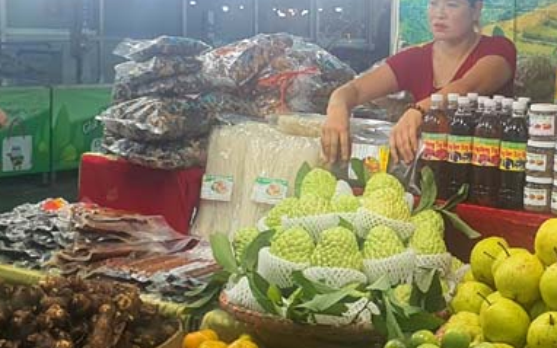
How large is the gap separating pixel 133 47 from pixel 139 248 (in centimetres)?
111

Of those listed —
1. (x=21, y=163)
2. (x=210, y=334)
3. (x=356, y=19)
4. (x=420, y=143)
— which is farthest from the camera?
(x=356, y=19)

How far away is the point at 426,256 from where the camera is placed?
8.69 ft

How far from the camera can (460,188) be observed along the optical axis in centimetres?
291

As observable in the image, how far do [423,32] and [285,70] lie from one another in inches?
39.4

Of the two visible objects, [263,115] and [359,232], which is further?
[263,115]

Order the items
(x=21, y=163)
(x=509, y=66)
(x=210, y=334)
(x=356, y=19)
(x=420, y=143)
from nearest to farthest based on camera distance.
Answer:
(x=210, y=334) → (x=420, y=143) → (x=509, y=66) → (x=21, y=163) → (x=356, y=19)

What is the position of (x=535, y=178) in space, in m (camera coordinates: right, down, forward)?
(0.72, 0.01, 2.70)

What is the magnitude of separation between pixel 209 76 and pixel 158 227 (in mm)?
805

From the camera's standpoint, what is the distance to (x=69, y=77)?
1083cm

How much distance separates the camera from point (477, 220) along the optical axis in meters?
2.83

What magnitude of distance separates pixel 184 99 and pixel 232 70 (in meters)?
0.26

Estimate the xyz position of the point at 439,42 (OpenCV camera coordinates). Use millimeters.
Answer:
(695, -566, 4162)

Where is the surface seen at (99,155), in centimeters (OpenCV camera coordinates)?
(-79, -8, 430)

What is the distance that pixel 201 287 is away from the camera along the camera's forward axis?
3086 millimetres

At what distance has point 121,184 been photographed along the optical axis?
418cm

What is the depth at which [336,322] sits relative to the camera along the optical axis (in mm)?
2460

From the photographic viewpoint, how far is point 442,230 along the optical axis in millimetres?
2783

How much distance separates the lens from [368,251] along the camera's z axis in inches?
104

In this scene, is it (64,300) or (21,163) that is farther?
(21,163)

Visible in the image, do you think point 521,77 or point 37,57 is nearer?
point 521,77

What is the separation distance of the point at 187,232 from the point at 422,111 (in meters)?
1.25

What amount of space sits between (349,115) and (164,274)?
948mm
